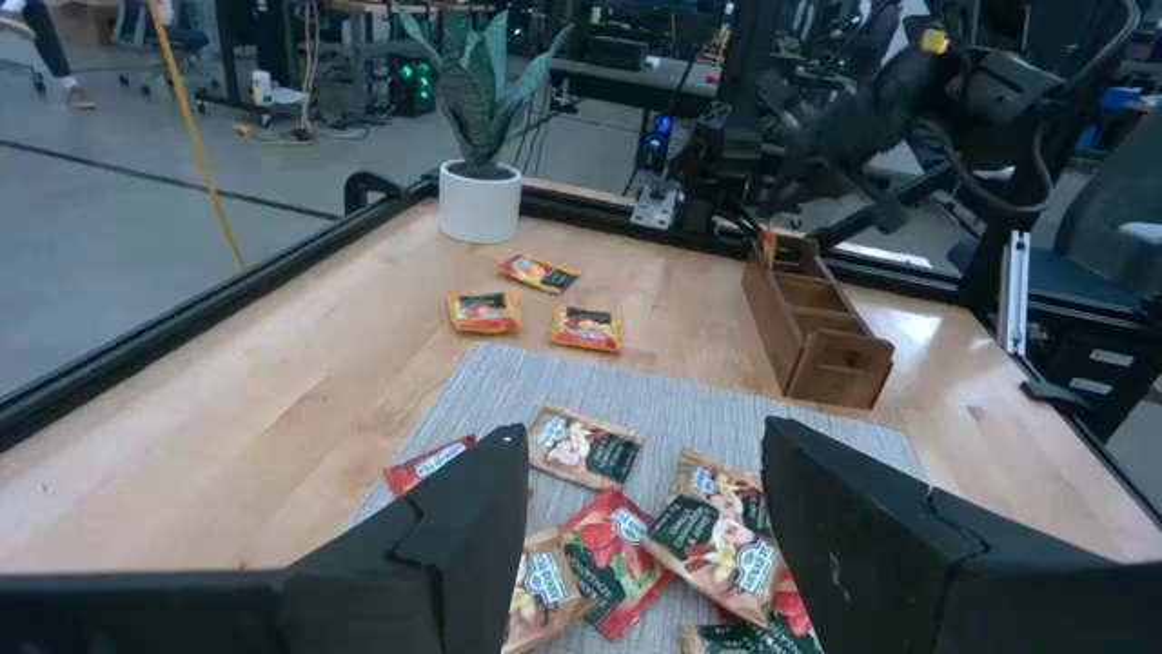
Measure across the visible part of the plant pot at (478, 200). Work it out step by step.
True size ≈ 9.1 cm
Edge pixels: (440, 202), (520, 202)
Size in pixels = 520 - 440 = 80 px
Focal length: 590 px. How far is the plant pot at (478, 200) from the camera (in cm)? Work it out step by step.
Depth = focal length * true size / size in pixels = 590 * 9.1 / 80 = 67.1 cm
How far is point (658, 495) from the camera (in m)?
0.369
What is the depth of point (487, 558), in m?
0.078
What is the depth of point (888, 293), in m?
0.722
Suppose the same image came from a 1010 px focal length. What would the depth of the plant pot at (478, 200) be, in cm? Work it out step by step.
Depth = focal length * true size / size in pixels = 1010 * 9.1 / 80 = 114.9 cm
